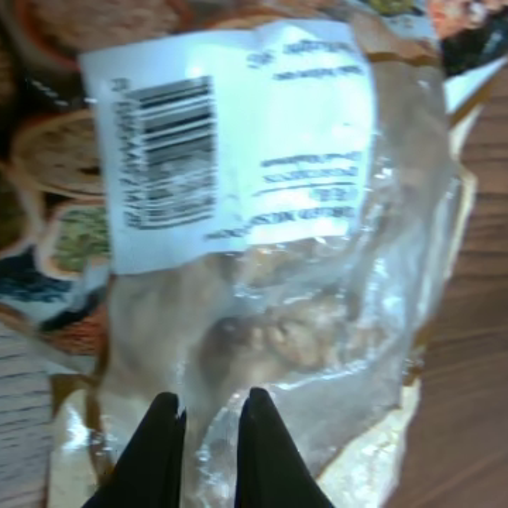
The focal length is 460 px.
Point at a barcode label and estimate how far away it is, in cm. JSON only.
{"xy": [174, 106], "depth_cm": 6.6}
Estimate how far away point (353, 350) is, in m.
0.103
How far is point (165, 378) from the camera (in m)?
0.095
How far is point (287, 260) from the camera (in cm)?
8.8
